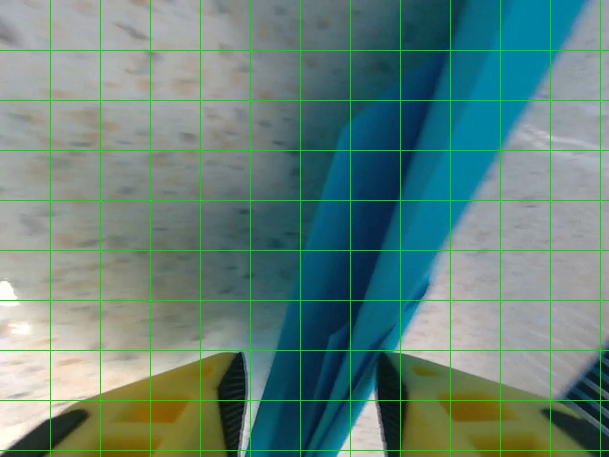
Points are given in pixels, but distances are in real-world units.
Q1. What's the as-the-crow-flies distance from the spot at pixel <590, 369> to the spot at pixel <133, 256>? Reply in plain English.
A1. 23.2 inches

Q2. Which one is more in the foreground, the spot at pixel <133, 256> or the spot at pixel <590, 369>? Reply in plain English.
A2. The spot at pixel <133, 256>, I think.

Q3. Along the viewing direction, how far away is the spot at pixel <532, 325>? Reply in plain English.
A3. Maybe 10.3 inches.

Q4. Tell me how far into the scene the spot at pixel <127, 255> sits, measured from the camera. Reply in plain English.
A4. About 3.3 inches from the camera.

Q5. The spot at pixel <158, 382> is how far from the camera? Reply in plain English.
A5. It's 2.9 inches away.

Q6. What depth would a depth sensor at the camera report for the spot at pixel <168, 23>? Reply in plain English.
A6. 2.7 inches from the camera.

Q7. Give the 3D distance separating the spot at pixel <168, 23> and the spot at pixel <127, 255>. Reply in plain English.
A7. About 1.9 inches apart.

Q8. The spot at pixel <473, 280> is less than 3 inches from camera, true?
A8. nope

